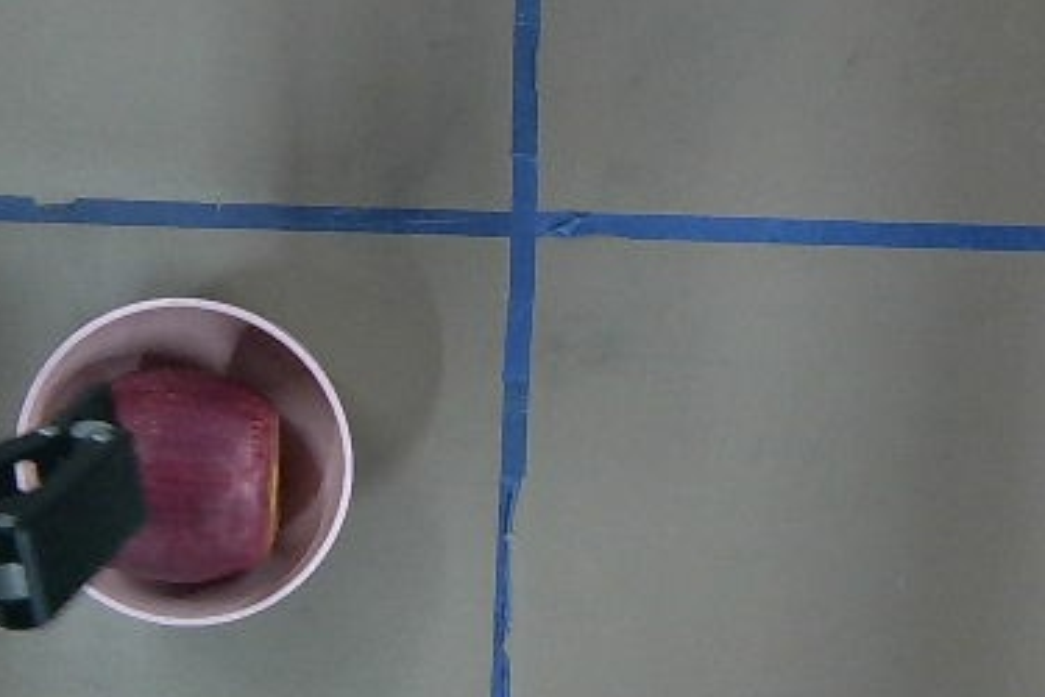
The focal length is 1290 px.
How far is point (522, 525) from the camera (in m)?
0.517
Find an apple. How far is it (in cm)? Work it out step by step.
Location: (207, 433)
Endpoints: (195, 369), (195, 584)
Size in the image = 584 − 369 = 215 px
True size ≈ 7.8 cm
Distance = focal length × true size / size in the image = 1290 × 7.8 / 215 = 46.8 cm
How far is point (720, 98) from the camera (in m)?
0.494
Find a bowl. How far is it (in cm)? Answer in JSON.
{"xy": [213, 335], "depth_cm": 50.0}
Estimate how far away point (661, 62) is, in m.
0.492
